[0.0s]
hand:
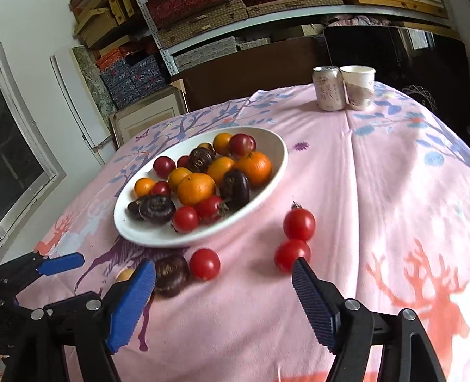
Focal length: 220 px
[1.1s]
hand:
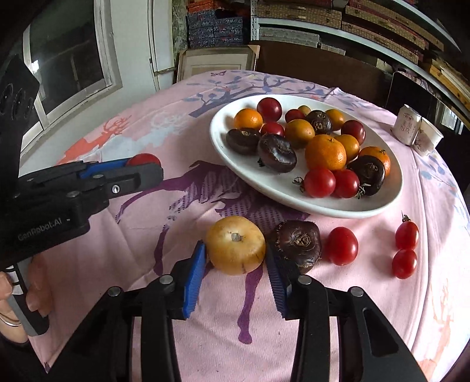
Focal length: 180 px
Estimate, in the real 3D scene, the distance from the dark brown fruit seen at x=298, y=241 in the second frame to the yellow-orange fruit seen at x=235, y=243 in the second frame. 1.9 inches
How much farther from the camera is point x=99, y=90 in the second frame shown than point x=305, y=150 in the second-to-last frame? 19.0 inches
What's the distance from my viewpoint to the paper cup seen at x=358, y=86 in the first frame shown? 13.1 inches
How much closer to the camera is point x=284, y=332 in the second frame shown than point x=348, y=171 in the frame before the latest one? 5.8 inches
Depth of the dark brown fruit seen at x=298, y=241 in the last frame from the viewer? 4.9 inches
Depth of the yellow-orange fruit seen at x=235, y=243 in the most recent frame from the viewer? 4.4 inches
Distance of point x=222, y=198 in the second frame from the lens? 6.9 inches
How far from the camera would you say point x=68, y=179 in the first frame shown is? 44.2 inches
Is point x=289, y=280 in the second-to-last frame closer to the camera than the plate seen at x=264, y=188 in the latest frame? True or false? false
